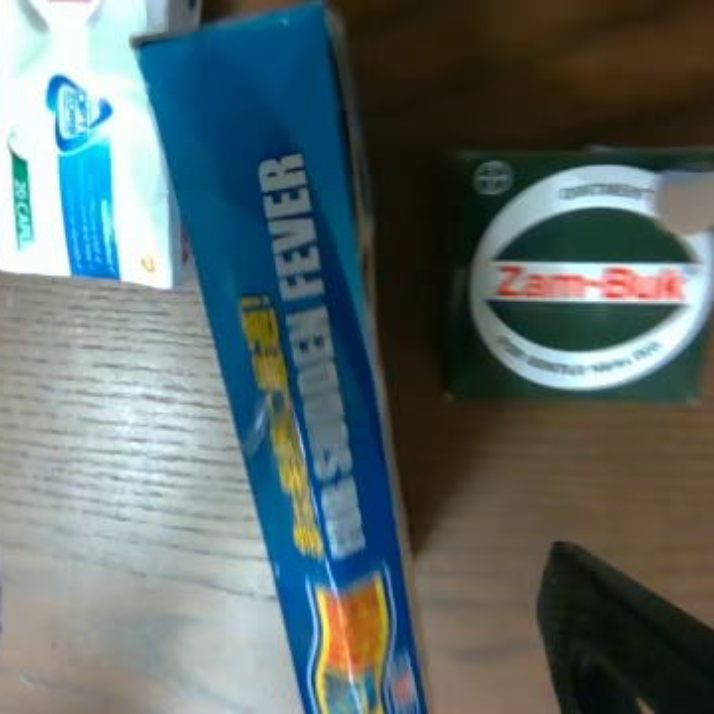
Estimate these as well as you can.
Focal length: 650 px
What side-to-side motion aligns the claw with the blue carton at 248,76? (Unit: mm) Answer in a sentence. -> That's 2 millimetres left.
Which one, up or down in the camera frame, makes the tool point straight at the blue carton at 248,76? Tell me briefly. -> In the picture, up.
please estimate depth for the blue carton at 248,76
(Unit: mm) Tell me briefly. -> Close to 76 millimetres.
